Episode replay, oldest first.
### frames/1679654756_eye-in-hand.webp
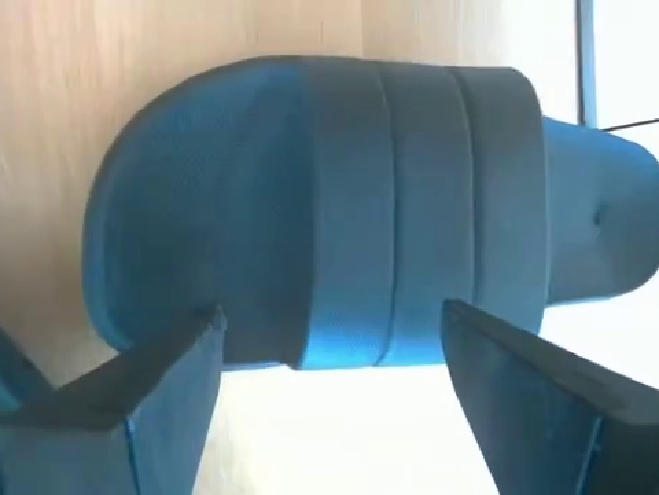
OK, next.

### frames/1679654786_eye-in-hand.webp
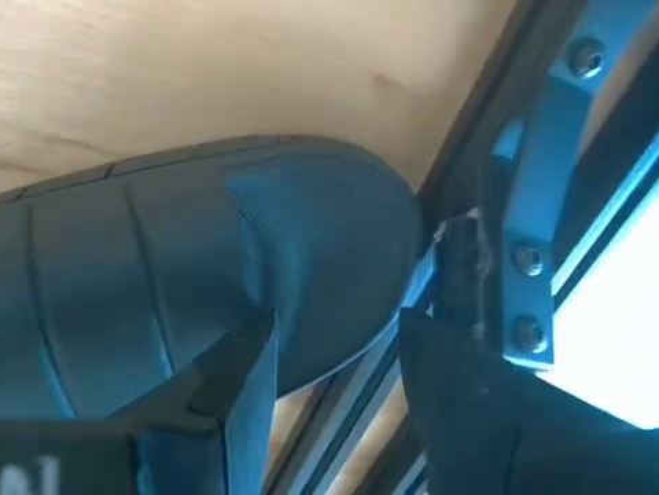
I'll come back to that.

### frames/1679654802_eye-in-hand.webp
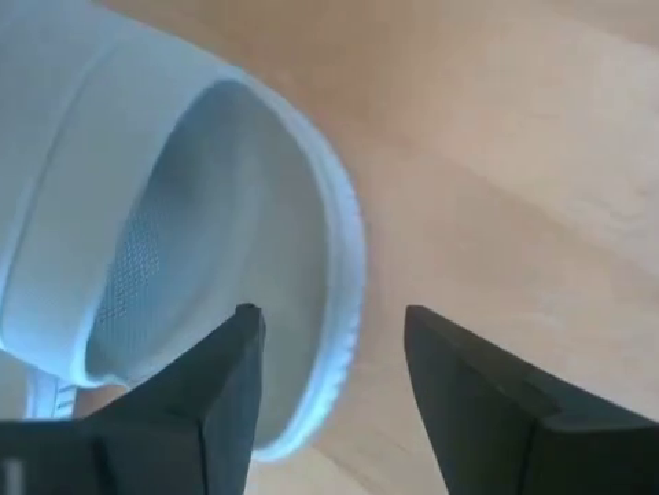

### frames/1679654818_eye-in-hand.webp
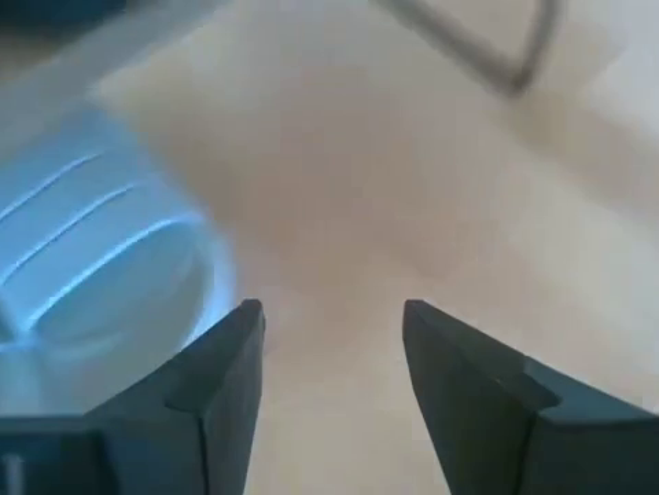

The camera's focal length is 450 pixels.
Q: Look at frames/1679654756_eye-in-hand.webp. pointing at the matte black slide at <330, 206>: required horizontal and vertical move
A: left: 3 mm; up: 26 mm
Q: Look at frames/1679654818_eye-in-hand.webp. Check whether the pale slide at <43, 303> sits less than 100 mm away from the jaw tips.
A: no
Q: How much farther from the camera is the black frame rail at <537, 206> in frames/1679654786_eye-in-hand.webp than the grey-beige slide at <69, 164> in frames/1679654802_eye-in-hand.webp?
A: 31 mm
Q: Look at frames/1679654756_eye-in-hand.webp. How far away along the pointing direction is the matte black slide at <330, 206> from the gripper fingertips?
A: 12 mm
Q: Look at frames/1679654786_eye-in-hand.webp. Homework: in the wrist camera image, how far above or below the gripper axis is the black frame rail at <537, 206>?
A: up: 21 mm
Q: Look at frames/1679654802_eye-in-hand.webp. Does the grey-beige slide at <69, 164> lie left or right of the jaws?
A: left
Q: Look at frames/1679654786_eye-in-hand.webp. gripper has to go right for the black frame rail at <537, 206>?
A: yes
